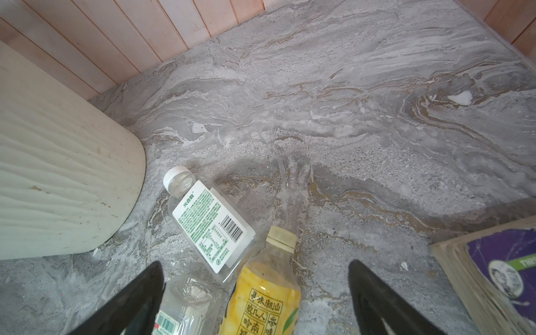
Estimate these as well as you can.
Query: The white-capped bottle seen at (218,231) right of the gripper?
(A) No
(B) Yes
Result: A
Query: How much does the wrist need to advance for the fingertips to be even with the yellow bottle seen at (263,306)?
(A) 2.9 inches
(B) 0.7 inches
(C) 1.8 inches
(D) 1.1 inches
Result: D
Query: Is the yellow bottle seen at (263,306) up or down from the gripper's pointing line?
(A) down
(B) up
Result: A
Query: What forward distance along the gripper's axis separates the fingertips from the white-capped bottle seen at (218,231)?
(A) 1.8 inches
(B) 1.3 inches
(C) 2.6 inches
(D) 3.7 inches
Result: D
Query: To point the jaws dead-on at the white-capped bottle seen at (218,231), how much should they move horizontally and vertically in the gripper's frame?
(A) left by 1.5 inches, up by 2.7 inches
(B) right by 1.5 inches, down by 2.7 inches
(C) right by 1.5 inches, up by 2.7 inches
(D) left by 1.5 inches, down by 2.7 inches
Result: D
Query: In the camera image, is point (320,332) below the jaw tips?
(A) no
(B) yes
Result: B
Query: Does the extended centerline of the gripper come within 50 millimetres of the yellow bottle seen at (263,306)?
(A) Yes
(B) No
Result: B
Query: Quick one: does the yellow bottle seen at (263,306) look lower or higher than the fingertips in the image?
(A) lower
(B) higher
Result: A
